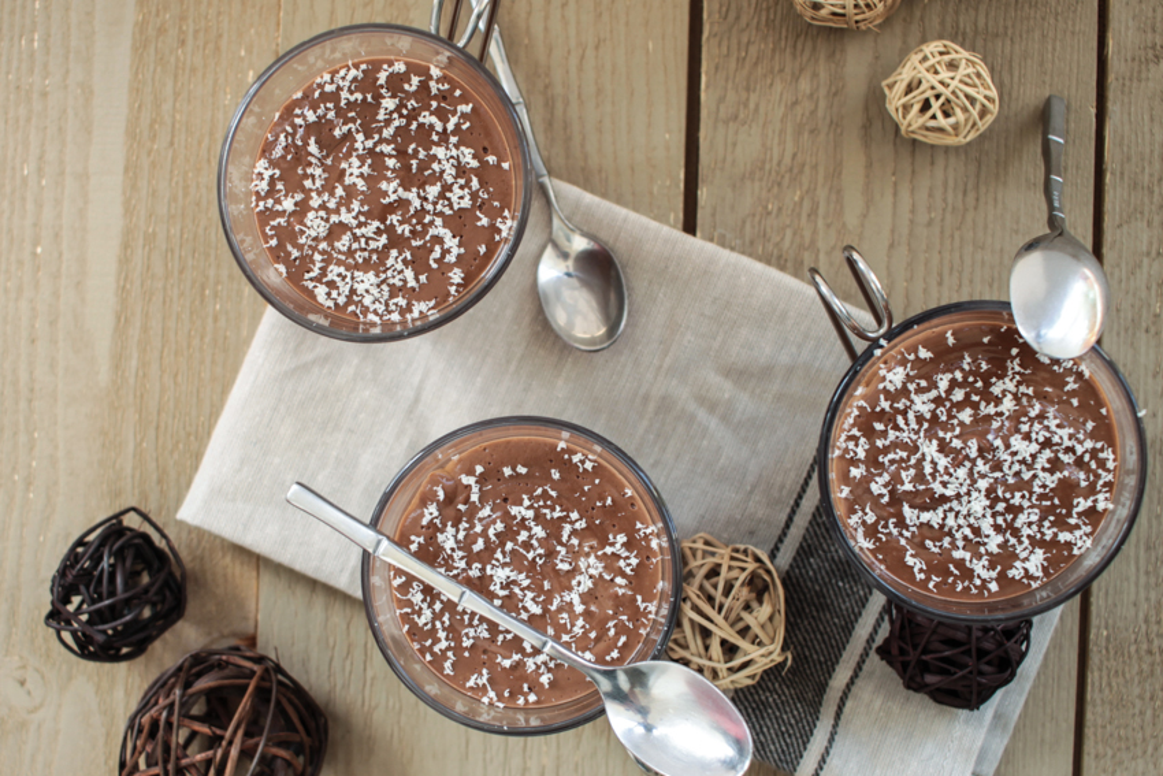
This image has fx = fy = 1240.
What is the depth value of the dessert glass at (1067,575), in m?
Somewhere near 0.347m.
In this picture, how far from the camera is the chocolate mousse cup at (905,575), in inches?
Depth: 13.6in.
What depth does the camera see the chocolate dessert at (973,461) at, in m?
About 0.338m from the camera.
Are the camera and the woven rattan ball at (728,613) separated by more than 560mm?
Nope.
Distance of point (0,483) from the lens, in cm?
Roughly 40.2cm from the viewpoint.
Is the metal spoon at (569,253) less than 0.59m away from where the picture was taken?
Yep.
